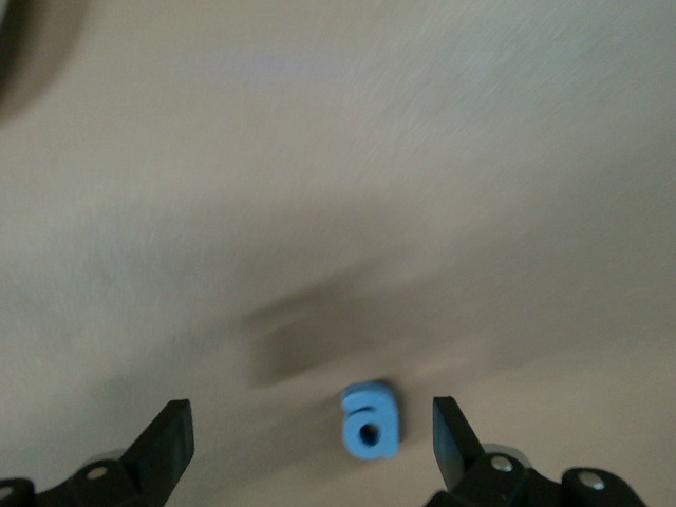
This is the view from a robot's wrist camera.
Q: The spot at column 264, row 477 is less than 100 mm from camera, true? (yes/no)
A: no
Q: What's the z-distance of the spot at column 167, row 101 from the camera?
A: 157 mm
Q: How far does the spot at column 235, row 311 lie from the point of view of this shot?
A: 174 mm
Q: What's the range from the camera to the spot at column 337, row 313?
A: 174 mm
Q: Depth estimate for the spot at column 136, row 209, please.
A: 165 mm
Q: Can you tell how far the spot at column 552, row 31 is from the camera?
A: 151 mm
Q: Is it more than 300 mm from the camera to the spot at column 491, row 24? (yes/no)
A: no
